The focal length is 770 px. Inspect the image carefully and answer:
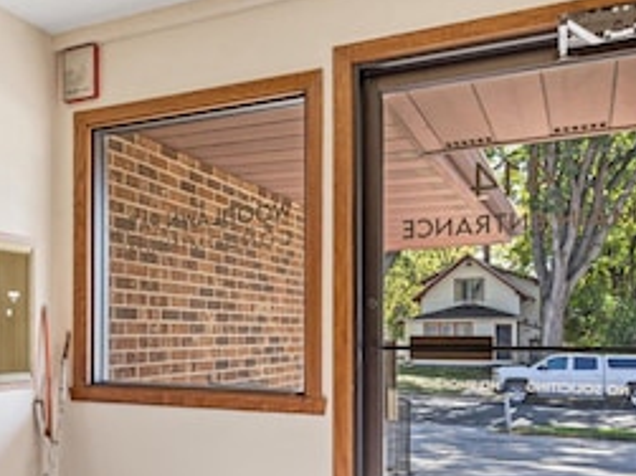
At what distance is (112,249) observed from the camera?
3.23m

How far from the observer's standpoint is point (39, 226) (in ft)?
10.1

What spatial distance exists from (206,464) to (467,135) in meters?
1.53

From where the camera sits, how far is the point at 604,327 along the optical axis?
2.63 metres

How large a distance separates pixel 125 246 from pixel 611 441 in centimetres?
196

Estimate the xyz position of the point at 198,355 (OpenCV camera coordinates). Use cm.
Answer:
(-52, 52, 329)

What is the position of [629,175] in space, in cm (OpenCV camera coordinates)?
(94, -18, 266)

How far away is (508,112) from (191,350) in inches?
61.2

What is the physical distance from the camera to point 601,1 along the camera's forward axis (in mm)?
2611

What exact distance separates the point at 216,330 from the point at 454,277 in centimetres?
108

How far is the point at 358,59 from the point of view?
2839 millimetres

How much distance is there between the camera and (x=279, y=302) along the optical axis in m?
3.01

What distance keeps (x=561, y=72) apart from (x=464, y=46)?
0.31 metres

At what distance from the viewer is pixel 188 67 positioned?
121 inches

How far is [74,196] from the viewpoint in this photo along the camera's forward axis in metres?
3.16

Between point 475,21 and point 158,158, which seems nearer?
point 475,21

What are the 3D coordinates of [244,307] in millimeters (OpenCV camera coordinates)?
(-321, 300, 3257)

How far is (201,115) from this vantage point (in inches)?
122

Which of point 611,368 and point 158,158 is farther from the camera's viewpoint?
point 158,158

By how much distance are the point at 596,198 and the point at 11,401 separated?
87.0 inches
